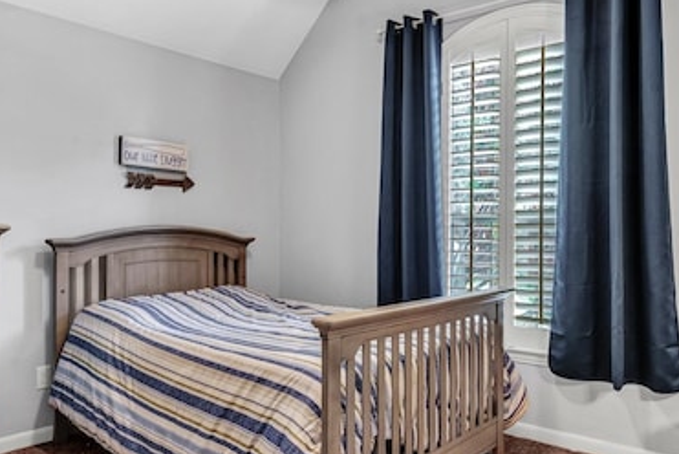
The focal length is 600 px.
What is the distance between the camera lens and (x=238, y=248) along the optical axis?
386 cm

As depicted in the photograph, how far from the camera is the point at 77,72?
3168 millimetres

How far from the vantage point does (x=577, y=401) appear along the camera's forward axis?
300 centimetres

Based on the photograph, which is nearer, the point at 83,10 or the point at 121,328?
the point at 121,328

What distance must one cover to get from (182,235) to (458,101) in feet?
5.90

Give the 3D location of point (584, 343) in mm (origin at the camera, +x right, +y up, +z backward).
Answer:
(1134, -542, -2847)

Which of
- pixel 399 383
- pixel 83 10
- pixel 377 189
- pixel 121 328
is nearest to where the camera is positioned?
pixel 399 383

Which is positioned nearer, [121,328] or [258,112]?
[121,328]

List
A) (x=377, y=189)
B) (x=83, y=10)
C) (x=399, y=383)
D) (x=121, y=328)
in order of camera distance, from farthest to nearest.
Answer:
(x=377, y=189), (x=83, y=10), (x=121, y=328), (x=399, y=383)

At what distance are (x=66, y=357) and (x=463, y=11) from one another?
2.78 metres

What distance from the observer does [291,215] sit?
4.24 meters

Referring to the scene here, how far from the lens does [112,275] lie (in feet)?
10.4

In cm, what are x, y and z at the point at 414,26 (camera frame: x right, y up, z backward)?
(42, 115, -348)

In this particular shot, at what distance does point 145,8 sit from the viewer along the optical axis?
10.9 ft

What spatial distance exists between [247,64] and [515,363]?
2.56 meters

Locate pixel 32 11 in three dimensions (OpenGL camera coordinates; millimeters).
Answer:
(-1580, 1103, -2981)

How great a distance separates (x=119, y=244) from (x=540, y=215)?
7.34ft

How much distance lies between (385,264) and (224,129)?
1.43 m

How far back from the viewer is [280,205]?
4308 millimetres

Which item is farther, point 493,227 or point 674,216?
point 493,227

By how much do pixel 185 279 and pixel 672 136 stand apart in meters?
2.65

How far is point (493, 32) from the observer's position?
3.31m

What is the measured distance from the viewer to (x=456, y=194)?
343 cm
